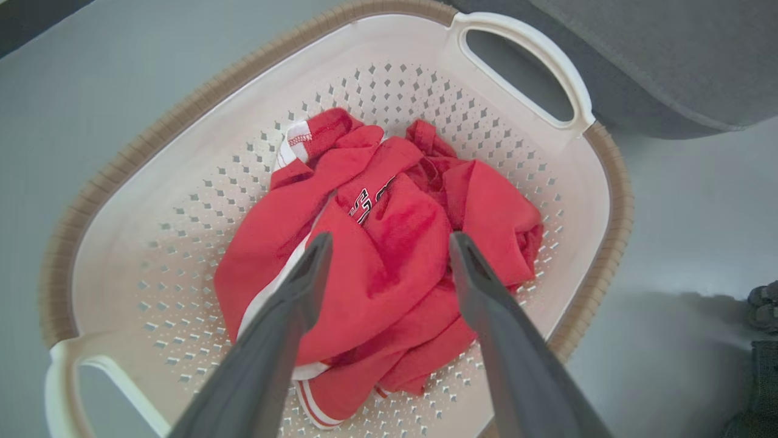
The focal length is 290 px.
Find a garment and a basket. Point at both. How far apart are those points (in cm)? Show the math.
Garment: at (390, 192), depth ≈ 24.8 cm
Basket: at (377, 59), depth ≈ 22.8 cm
Offset in the image plane ≈ 10.3 cm
Depth offset = 24.8 - 22.8 = 2.0 cm
Straight-line distance = √(offset in the image plane² + depth offset²) = √(10.3² + 2.0²) = 10.5 cm
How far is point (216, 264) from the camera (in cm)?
23.7
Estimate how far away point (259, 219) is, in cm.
23.9
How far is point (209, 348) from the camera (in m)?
0.196
